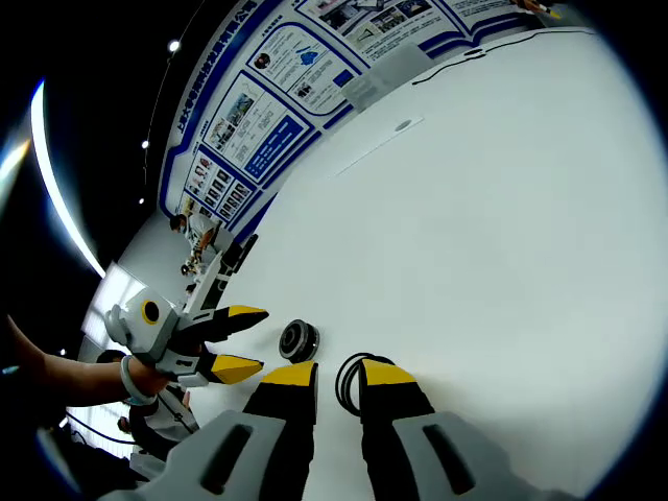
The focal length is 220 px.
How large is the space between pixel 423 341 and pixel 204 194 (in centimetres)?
385.0

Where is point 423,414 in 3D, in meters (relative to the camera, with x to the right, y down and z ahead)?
(0.031, 0.057, 0.060)

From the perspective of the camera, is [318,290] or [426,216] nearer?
[426,216]

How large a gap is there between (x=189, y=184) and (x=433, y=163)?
384.7 cm

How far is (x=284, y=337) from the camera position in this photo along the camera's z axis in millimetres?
205

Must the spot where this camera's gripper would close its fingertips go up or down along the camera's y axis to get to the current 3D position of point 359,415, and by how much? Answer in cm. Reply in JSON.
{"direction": "down", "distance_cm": 4.4}

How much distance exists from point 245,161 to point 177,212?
2.31 metres

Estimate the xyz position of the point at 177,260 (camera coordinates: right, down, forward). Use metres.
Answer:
(-3.218, 0.056, 3.599)

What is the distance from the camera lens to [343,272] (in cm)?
23.4

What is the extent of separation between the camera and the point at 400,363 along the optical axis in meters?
0.13

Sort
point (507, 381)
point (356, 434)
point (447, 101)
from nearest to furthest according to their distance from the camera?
point (507, 381)
point (356, 434)
point (447, 101)

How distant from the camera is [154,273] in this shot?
10.600ft

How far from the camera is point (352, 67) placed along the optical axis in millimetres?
1434

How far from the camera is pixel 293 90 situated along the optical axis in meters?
1.68

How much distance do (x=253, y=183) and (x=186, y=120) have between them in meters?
1.39

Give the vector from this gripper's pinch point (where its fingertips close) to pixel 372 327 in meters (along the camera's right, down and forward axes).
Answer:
(0.022, -0.008, 0.038)

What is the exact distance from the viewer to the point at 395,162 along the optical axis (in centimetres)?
30.1

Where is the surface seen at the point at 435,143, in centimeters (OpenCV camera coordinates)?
(13.2, -15.4, 25.0)

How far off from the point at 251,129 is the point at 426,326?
106.25 inches

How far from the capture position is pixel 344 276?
0.23 meters

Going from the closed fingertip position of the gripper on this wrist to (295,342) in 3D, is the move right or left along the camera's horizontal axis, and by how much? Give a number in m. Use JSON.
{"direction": "left", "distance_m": 0.043}

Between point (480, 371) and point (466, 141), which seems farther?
point (466, 141)

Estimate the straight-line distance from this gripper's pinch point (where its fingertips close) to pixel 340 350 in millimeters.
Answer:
49

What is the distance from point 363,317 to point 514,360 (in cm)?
12.1

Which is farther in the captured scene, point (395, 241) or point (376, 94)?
point (376, 94)

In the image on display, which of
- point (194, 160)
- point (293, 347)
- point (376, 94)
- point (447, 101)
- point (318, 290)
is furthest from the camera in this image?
point (194, 160)

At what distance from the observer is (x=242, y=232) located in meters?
3.66
